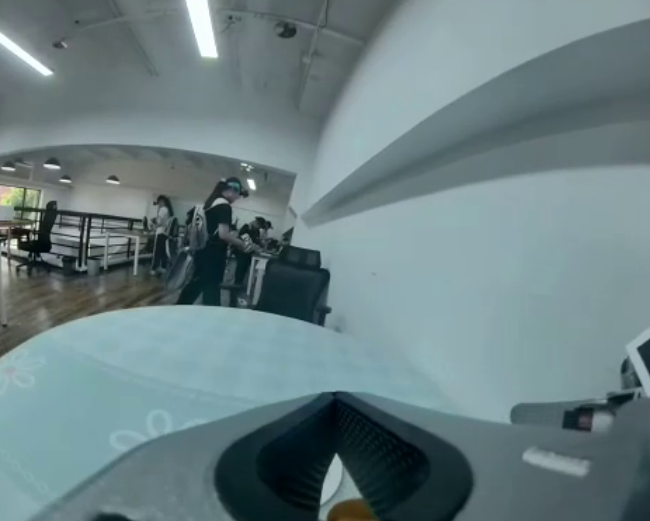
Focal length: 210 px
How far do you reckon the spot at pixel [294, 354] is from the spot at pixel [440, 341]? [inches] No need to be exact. 17 inches
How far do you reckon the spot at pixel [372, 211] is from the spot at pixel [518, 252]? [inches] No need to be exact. 34 inches
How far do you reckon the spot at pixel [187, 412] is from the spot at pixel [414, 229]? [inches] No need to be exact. 34 inches
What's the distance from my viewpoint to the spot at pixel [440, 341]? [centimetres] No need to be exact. 55 centimetres
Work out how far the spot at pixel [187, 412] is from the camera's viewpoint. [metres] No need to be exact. 0.25 metres
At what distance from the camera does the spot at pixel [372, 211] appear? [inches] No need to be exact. 47 inches
